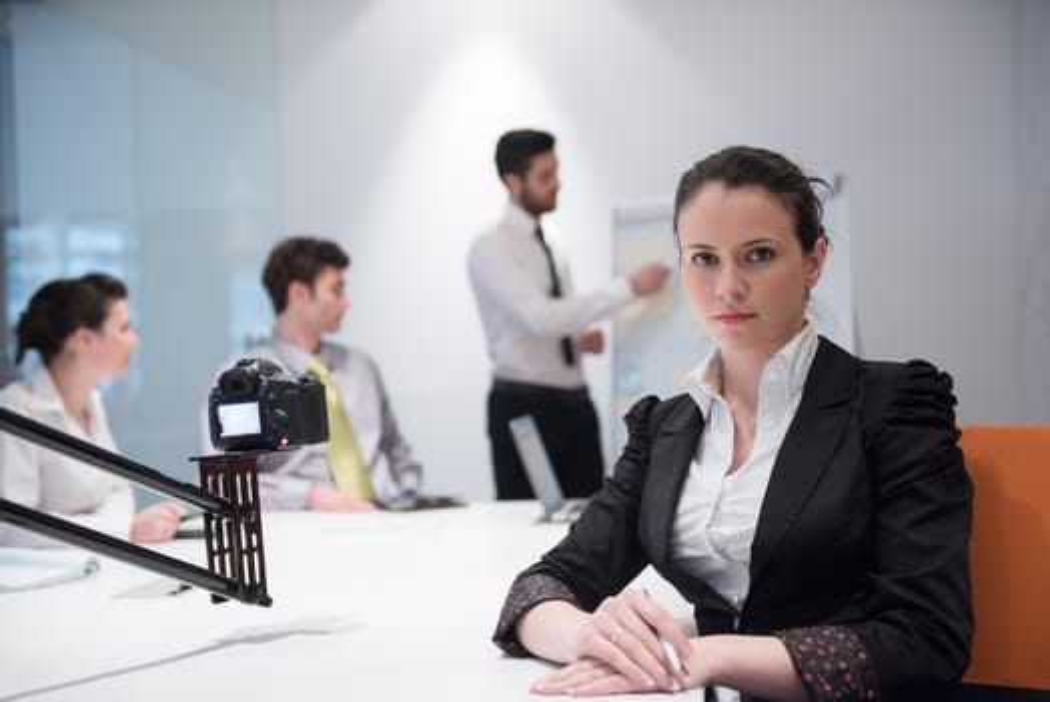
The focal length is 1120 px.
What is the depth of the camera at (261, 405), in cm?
153.2
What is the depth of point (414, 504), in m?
3.178
